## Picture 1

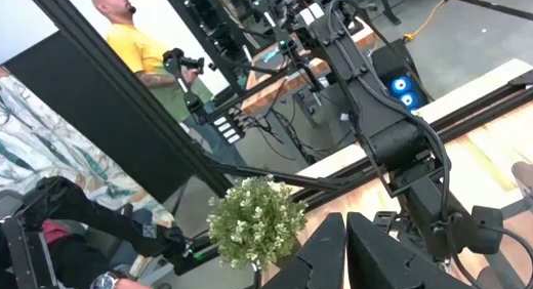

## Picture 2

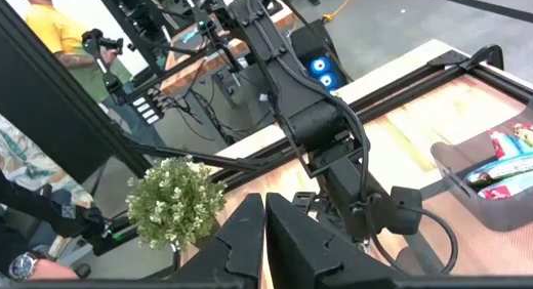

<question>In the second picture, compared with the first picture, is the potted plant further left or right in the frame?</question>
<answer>left</answer>
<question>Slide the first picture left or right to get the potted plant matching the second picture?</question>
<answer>left</answer>
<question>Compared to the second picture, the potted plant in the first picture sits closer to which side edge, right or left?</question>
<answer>right</answer>
